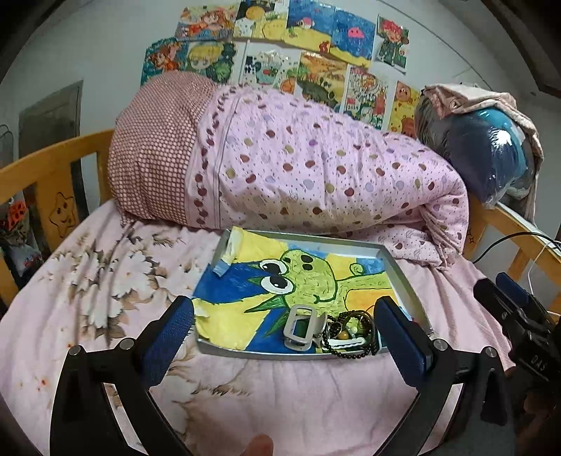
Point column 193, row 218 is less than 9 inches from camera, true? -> no
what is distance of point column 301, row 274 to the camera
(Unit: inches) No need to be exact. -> 15
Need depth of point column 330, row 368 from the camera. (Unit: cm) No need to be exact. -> 23
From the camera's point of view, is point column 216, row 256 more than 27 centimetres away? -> yes
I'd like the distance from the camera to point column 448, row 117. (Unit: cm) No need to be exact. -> 44
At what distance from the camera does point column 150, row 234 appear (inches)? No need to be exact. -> 16
